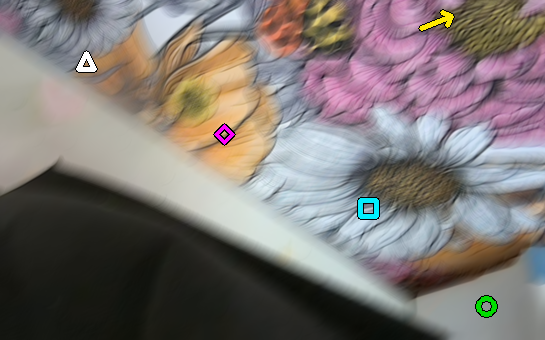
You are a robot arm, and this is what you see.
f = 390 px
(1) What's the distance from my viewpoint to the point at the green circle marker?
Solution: About 24.7 inches.
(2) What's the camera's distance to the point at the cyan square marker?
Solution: Roughly 24.3 inches from the viewpoint.
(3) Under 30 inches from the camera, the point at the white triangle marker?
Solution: yes
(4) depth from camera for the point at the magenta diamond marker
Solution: Estimated at 20.1 inches.
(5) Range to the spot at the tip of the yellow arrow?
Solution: 15.9 inches, roughly.
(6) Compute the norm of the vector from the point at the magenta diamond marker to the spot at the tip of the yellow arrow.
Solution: Just about 9.7 inches.
